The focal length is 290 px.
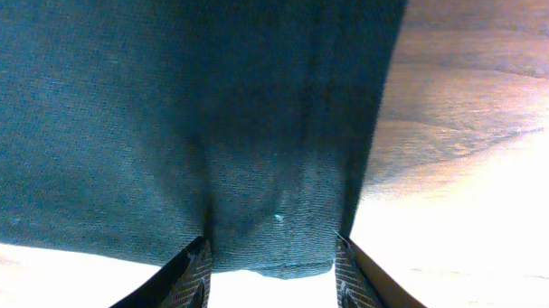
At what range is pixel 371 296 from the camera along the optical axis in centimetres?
6.3

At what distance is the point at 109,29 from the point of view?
0.07 meters

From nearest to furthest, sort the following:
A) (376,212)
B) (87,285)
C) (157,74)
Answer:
(157,74) → (376,212) → (87,285)

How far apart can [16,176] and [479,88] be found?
0.463ft

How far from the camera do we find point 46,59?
7.6cm

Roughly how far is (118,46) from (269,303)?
114mm

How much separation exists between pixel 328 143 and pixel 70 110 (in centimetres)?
7.5

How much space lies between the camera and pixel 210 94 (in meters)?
0.08

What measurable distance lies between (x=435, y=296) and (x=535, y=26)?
10.5 cm

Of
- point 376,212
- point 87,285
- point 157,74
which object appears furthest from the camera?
point 87,285

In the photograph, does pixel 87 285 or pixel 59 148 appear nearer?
pixel 59 148

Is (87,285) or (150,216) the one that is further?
(87,285)

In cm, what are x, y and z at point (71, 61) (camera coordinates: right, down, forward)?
(-5.4, -2.4, 7.7)

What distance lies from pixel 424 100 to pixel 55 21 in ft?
0.32

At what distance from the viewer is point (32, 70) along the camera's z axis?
0.256 ft

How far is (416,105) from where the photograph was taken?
8.0 cm

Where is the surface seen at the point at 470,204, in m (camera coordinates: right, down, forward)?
(0.065, 0.017, 0.097)

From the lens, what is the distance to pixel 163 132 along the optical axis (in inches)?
3.37

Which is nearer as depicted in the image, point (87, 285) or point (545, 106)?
point (545, 106)

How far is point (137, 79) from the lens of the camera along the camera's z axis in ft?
0.26

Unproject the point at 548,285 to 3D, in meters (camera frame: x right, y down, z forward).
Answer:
(0.109, 0.052, 0.116)

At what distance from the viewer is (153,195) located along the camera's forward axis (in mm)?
97

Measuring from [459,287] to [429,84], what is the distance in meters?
0.09
